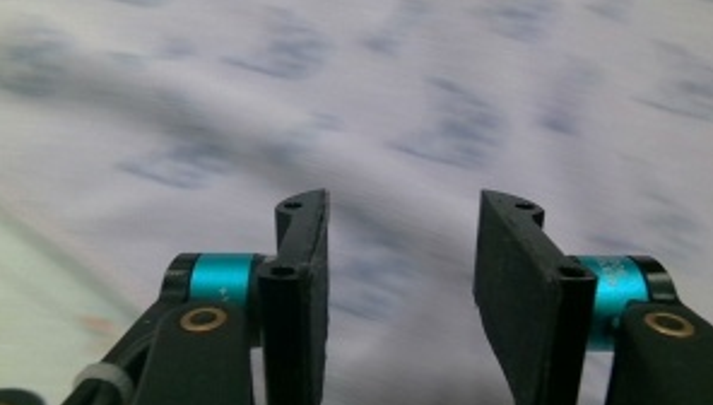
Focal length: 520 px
Quick one: depth of the blurred towel @ <446, 66> (inches)? Just the number. -> 6.5
What's the camera depth reading for the spot at <179, 13> (inches)? Just the number. -> 7.1
Ranking the spot at <350, 372> and the spot at <396, 75> by distance from the camera, which comes out farther? -> spot at <396, 75>
camera distance: the spot at <543, 25> less than the spot at <547, 155>? (yes/no) -> no
nearer the camera? the spot at <490, 210> or the spot at <80, 186> -> spot at <490, 210>
